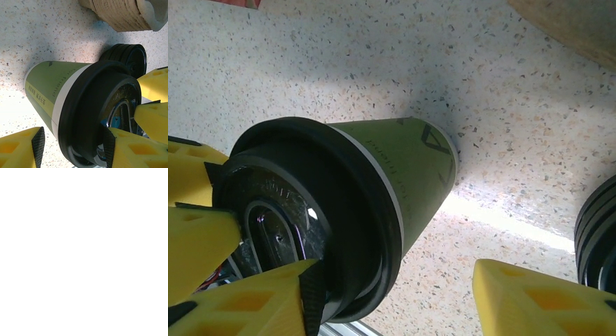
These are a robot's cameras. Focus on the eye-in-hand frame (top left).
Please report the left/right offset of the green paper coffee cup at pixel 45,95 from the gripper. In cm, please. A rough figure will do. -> left 2
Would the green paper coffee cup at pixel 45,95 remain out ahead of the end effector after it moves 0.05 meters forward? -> no
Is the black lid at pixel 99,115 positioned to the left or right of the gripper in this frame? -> right
